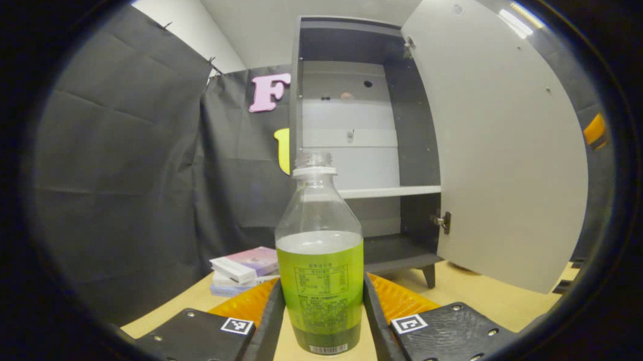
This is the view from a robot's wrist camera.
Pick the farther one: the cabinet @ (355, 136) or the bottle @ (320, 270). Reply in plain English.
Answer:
Between the cabinet @ (355, 136) and the bottle @ (320, 270), the object deeper in the scene is the cabinet.
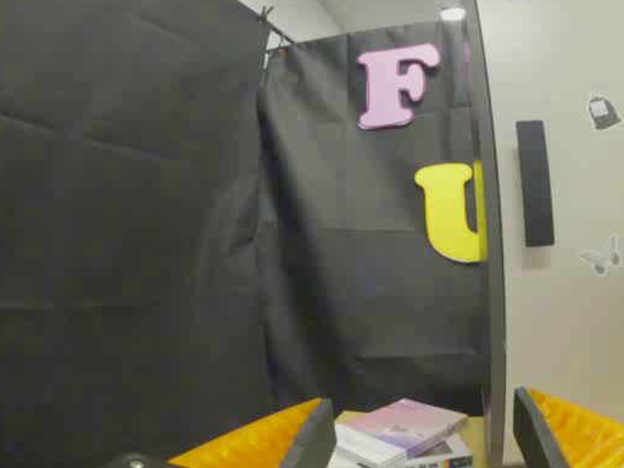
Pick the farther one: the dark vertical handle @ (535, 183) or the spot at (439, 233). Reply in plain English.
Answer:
Between the dark vertical handle @ (535, 183) and the spot at (439, 233), the object deeper in the scene is the spot at (439, 233).
